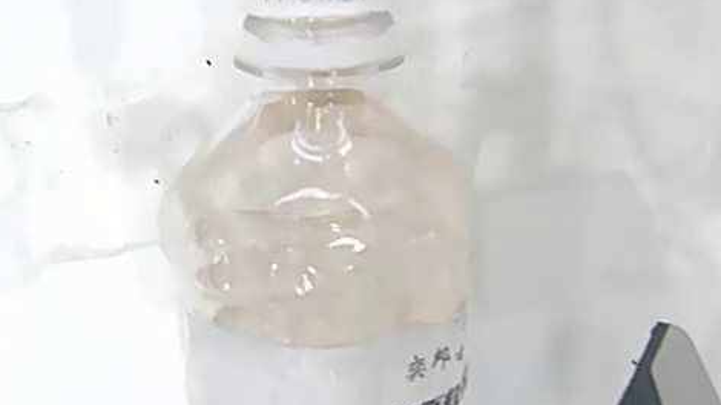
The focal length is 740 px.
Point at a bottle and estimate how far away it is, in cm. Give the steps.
Pixel: (315, 240)
Edge pixels: (188, 323), (465, 316)
Size in pixels = √((465 − 188)² + (323 − 316)²) = 277 px
Real size ≈ 5.4 cm
Depth = focal length × real size / size in pixels = 740 × 5.4 / 277 = 14.4 cm
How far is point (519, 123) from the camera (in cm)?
17.3
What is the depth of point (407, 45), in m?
0.165
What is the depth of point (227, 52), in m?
0.170
